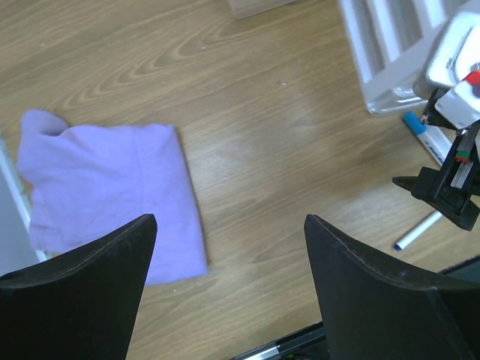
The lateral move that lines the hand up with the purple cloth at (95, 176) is 16.4 cm left.
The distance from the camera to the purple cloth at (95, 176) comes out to 33.9 cm.
